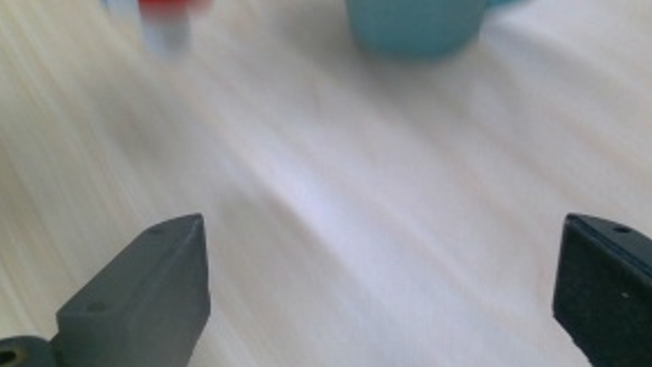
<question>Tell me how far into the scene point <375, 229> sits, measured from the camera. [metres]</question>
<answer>About 0.198 m</answer>
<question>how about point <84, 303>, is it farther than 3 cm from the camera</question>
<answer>Yes</answer>
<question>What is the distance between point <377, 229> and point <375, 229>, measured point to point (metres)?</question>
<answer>About 0.001 m</answer>
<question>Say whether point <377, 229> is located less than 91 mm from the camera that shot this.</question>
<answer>No</answer>
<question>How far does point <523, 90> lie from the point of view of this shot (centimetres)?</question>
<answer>About 23.3 cm</answer>
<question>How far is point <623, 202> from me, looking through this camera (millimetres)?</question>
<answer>About 194 mm</answer>
